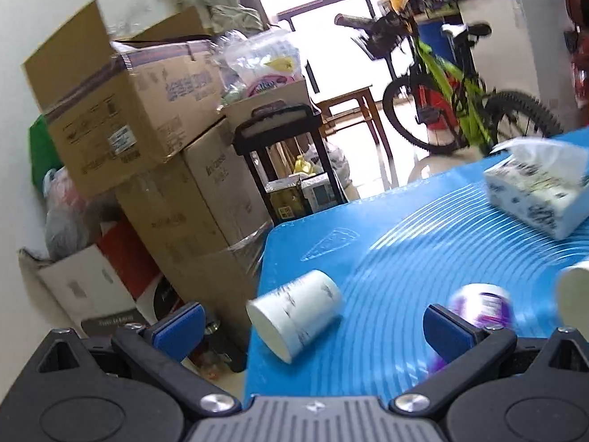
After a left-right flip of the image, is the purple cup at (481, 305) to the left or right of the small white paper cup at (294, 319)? left
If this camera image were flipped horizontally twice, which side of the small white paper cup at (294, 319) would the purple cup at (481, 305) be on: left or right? right
